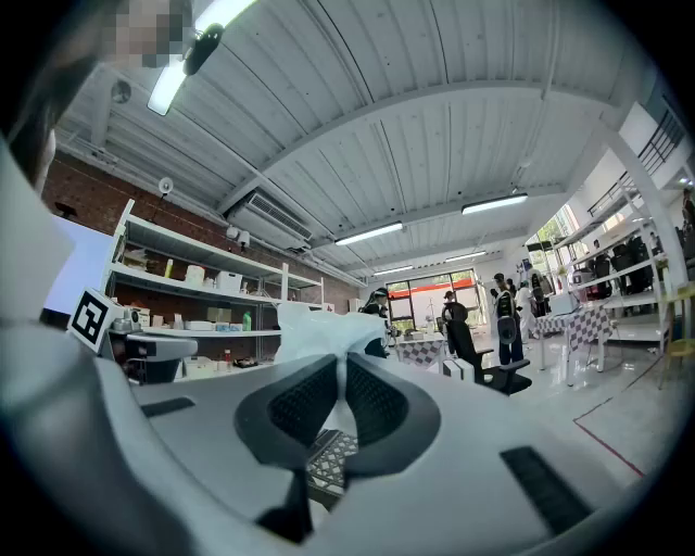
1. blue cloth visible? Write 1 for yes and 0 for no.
0
2. What's the 3D distance the white wad at (316, 332) to point (361, 207)? Answer in feet. Just the number. Write "not visible" for anything that's not in the picture.
8.9
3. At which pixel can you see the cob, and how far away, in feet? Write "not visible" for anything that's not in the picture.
not visible
4. Distance of point (209, 318) from the lens? Answer in feet. Just the number.
4.8
